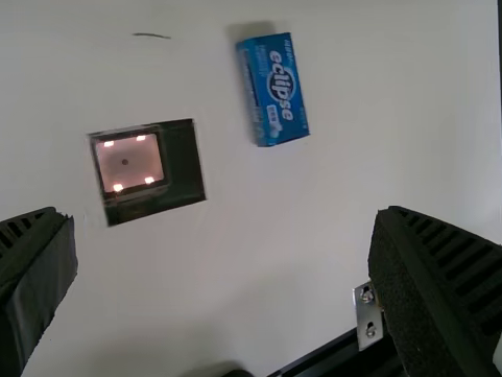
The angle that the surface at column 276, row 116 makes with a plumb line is 86 deg.
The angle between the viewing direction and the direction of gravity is 31 deg.
